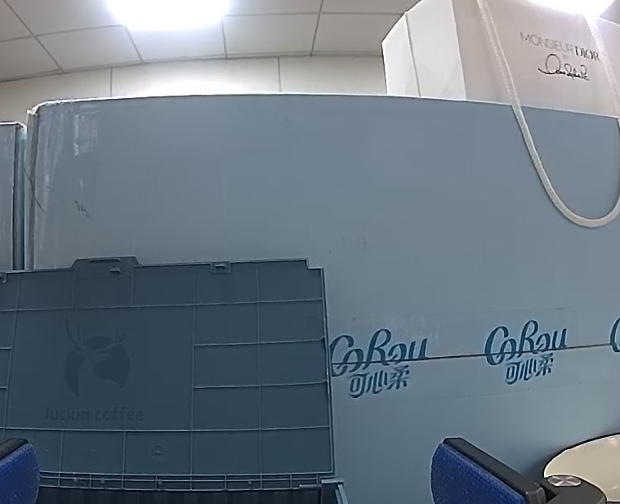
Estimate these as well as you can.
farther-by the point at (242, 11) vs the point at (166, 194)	312 cm
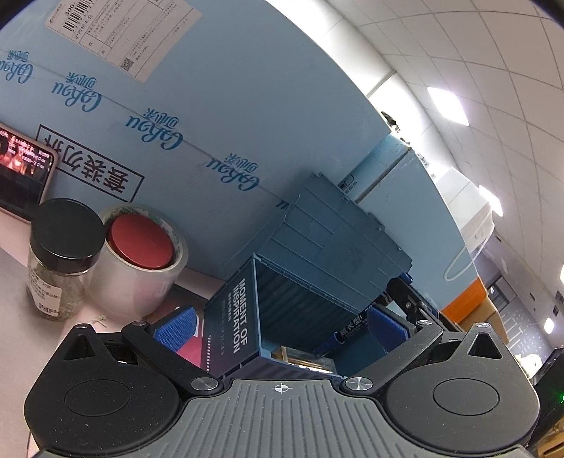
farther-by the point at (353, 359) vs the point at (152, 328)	24 cm
